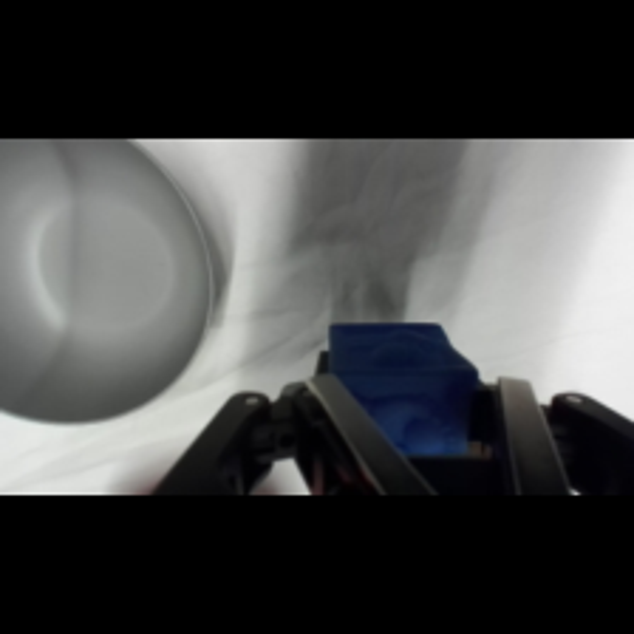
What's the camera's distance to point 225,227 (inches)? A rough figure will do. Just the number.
10

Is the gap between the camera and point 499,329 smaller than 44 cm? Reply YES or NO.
YES

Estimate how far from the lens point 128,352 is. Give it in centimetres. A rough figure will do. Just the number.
25

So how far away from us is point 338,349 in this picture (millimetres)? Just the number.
141

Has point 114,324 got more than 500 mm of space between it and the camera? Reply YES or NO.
NO

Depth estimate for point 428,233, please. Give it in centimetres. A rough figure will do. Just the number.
25

